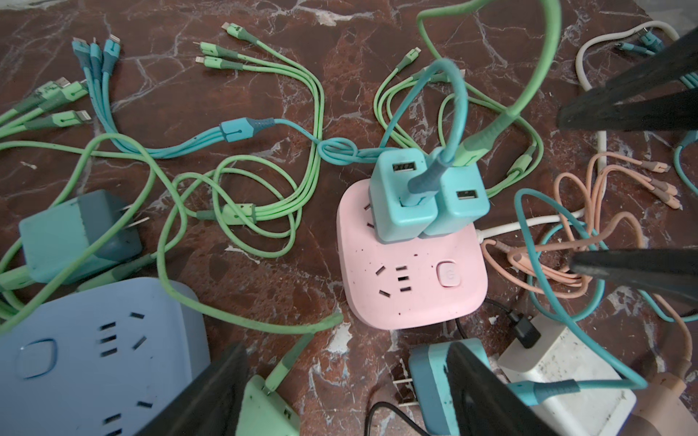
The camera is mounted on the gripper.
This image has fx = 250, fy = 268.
<question>Which way, up or down in the wrist camera picture, should the jaws move so they point straight at the blue socket seen at (95, 359)?</question>
<answer>Shift down.</answer>
<question>How much does the wrist need to advance for the fingertips to be even with the blue socket seen at (95, 359)?</question>
<answer>Something like 0.023 m.</answer>
<question>Does the blue socket seen at (95, 359) lie on the left-hand or right-hand side of the gripper?</question>
<answer>Left!</answer>
